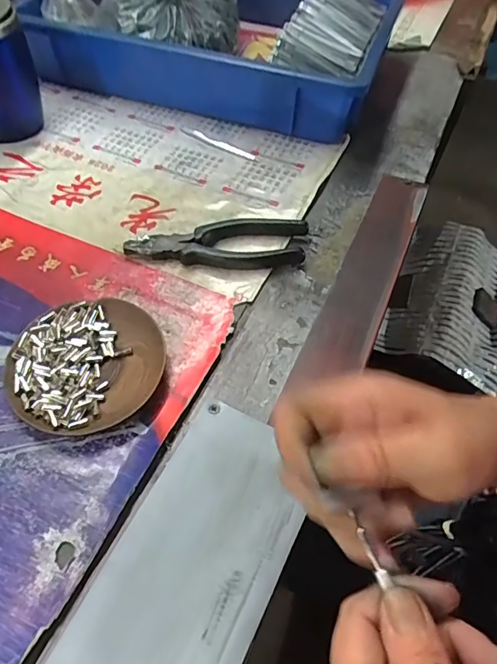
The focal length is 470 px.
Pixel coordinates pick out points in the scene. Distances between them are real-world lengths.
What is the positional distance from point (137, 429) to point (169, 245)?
172 mm

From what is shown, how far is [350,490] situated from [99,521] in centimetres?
16.8

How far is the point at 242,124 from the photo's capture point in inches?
21.58

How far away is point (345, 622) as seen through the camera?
197 millimetres

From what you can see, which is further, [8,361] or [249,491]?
[8,361]

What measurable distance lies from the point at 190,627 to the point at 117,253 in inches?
11.94

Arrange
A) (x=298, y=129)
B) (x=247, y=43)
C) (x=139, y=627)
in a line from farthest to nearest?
1. (x=247, y=43)
2. (x=298, y=129)
3. (x=139, y=627)

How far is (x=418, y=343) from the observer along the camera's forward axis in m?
1.026

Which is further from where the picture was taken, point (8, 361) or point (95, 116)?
point (95, 116)

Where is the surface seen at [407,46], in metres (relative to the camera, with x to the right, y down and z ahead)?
(0.217, -0.391, 0.676)

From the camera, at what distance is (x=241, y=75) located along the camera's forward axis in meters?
0.490

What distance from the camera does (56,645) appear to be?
9.84 inches

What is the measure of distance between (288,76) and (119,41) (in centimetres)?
18.8

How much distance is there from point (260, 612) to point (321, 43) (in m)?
0.543

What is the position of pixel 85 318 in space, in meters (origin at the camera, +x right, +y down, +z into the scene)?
(-0.130, -0.010, 0.370)

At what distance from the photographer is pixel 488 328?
3.642 ft

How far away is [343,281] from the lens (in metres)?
0.425

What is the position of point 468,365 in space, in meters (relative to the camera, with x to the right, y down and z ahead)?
(0.464, 0.072, 1.028)

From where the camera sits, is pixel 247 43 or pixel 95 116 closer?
pixel 95 116

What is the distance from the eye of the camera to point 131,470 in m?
0.310

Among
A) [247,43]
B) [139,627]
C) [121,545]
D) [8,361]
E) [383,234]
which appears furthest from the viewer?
[247,43]

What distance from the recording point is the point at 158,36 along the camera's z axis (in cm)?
54.5

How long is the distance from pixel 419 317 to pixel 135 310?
843 mm
